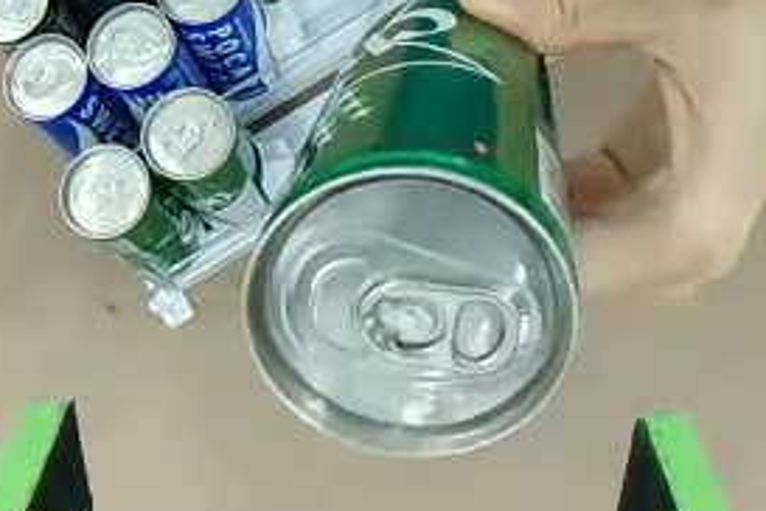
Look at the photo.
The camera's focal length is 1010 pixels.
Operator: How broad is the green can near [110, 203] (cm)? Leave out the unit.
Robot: 4
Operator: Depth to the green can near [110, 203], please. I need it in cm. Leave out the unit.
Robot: 53
